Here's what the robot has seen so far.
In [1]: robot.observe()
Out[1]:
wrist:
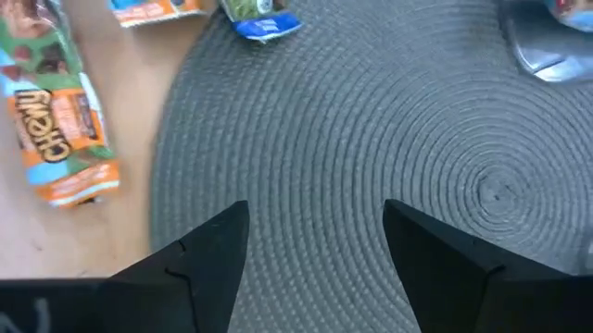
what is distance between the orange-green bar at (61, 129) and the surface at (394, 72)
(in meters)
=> 0.168 metres
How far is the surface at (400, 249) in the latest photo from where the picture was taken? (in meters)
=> 0.093 metres
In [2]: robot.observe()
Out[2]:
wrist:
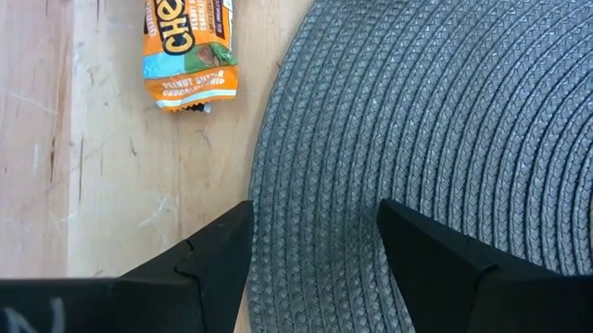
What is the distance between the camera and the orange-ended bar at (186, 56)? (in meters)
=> 0.109 metres
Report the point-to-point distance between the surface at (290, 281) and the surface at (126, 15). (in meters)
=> 0.129 metres
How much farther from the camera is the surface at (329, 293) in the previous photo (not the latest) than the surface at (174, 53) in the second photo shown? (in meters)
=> 0.041 metres
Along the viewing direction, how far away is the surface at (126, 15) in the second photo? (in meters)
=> 0.128 metres
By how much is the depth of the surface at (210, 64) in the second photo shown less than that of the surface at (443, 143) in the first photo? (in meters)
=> 0.061 metres
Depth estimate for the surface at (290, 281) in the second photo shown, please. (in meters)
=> 0.111 metres
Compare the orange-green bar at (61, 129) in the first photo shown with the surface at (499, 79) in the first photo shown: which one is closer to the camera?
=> the orange-green bar at (61, 129) in the first photo shown
